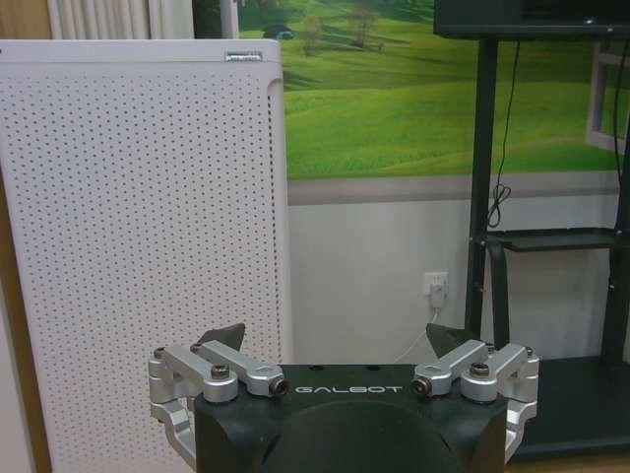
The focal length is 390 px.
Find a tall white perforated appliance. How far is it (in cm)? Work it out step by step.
Pixel: (138, 246)
Edges: (17, 258), (289, 251)
Size in pixels = √((289 - 17)² + (258 - 251)²) = 272 px
Real size ≈ 55.0 cm
Depth = focal length × real size / size in pixels = 390 × 55.0 / 272 = 78.9 cm
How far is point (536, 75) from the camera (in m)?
1.28
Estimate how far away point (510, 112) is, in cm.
129.9
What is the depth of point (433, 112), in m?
1.29
